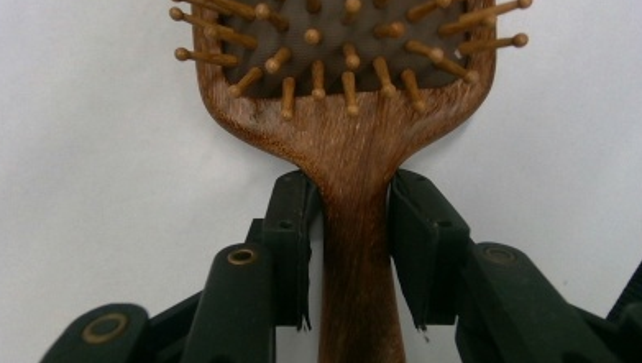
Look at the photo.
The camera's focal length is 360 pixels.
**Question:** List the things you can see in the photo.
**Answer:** A wooden hairbrush, a black two-fingered gripper, a white surface and a bit of something dark at the right edge.

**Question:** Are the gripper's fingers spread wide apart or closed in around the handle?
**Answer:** They are closed in around the handle.

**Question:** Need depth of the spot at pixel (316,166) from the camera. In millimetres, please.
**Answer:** 87

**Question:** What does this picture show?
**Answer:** A black robotic gripper has its two fingers on either side of the handle of a wooden paddle hairbrush, against a plain white surface.

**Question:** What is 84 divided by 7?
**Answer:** 84 divided by 7 is 12.

